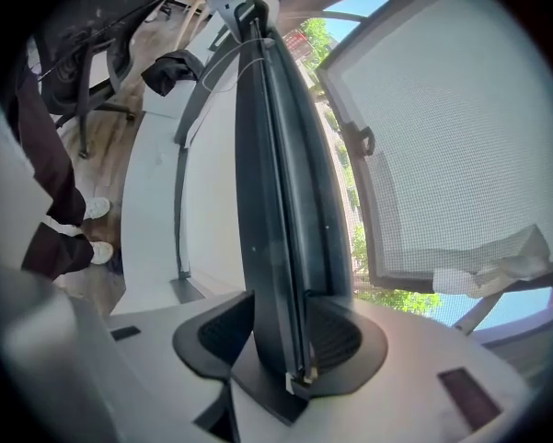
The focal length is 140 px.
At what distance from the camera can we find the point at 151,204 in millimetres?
619

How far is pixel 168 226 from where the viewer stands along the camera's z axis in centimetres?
66.9

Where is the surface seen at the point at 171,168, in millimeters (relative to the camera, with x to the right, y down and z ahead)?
(-644, -328, 710)

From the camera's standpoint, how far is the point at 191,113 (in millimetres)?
571

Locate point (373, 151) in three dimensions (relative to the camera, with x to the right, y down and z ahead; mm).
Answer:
(254, -186, 301)

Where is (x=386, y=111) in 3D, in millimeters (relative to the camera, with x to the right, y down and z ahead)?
(292, -294, 252)

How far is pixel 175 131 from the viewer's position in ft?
2.398

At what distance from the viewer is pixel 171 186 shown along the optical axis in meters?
0.703

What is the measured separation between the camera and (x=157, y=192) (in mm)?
647

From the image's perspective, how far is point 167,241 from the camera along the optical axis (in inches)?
25.60

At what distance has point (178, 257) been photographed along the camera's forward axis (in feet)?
2.246

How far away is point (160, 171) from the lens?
66.5 centimetres
